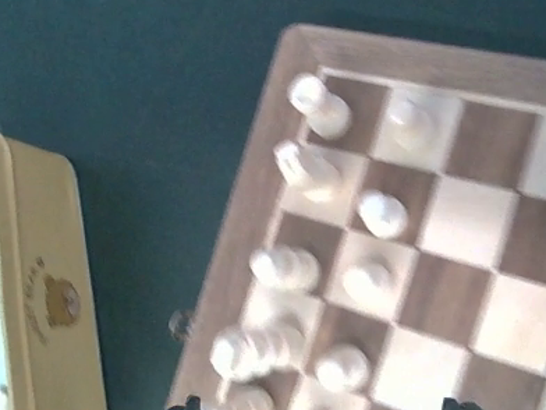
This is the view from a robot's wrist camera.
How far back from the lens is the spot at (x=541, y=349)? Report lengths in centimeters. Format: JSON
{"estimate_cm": 18.4}
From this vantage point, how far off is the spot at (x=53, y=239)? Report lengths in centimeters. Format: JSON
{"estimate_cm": 28.2}
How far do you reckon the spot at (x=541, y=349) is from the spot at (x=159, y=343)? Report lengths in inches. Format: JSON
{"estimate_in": 7.0}
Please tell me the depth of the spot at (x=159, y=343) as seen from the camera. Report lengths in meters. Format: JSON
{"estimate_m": 0.274}
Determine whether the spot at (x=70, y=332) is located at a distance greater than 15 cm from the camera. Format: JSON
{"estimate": true}
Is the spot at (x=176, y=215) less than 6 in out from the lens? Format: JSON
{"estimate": false}
